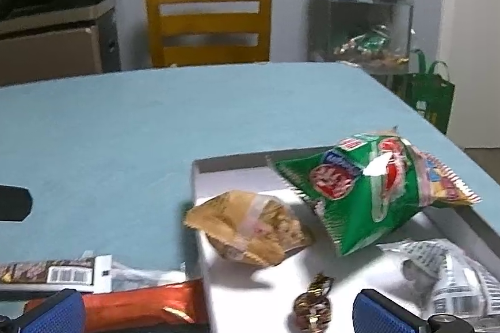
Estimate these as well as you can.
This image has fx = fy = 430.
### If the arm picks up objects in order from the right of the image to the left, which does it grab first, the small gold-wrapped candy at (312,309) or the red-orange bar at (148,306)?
the small gold-wrapped candy

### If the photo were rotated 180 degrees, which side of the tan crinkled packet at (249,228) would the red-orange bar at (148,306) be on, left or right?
right

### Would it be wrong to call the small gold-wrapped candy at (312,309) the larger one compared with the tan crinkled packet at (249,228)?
yes

